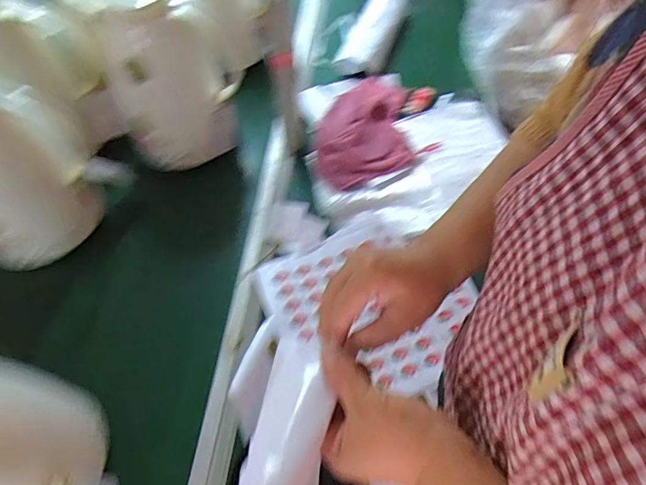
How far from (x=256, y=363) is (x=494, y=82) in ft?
2.054

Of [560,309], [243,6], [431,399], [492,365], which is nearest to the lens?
[560,309]

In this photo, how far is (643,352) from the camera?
6.74 inches

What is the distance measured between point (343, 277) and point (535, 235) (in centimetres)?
14.2

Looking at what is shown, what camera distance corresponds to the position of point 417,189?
0.685 m

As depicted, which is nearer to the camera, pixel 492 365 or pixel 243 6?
pixel 492 365

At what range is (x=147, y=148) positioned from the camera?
696 mm

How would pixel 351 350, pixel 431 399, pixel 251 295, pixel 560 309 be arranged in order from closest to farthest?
pixel 560 309 < pixel 351 350 < pixel 431 399 < pixel 251 295

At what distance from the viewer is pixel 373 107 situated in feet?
2.499

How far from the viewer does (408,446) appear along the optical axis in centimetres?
28.8

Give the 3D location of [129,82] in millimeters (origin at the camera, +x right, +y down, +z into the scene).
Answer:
(-259, -214, 596)

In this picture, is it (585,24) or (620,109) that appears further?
(585,24)

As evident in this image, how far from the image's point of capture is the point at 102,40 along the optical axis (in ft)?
2.040

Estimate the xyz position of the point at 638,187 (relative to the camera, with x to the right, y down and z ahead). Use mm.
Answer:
(159, -28, 223)

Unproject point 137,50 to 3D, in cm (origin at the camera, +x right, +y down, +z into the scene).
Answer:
(-27.1, -28.1, 65.1)

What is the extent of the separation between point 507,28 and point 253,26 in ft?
1.473

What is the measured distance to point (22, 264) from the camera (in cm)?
61.0

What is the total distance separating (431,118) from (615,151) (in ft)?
1.804

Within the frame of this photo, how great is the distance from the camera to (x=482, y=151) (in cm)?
72.0

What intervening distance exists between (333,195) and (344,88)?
10.48 inches

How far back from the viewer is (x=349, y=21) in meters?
0.945

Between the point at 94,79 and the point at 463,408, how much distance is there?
0.679 meters

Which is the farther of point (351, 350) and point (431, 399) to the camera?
point (431, 399)
